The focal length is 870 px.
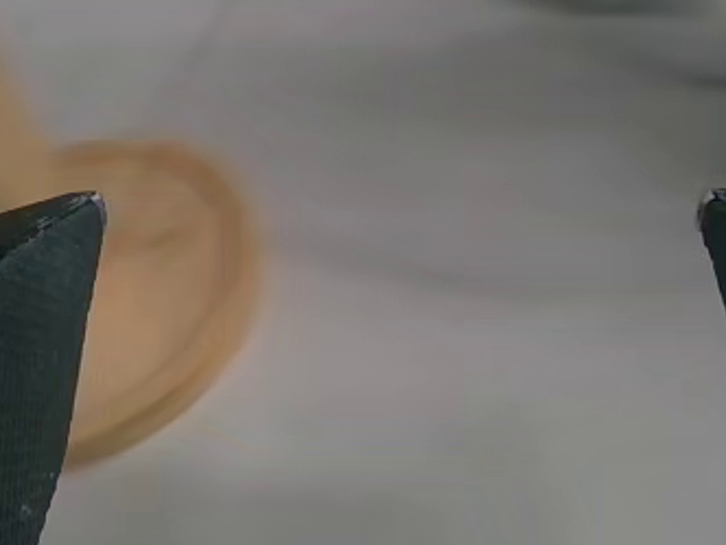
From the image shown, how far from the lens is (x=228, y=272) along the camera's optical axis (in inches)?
10.61

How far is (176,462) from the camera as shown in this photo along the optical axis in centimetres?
23.9

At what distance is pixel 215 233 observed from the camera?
0.279 m

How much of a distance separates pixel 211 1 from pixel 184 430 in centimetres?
21.6

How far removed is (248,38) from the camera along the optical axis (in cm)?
35.8

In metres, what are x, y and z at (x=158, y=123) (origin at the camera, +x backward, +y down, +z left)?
(-0.330, -0.058, 0.080)

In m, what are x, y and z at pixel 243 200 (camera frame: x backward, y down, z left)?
(-0.293, -0.025, 0.041)

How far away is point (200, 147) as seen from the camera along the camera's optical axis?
31.8cm

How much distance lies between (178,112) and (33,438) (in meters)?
0.269

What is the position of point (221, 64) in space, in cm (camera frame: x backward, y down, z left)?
(-34.9, -8.6, 5.8)

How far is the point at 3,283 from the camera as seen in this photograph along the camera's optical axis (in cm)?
7.3

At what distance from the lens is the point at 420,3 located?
0.354 meters

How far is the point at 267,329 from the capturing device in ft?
0.864

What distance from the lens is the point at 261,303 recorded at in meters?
0.270
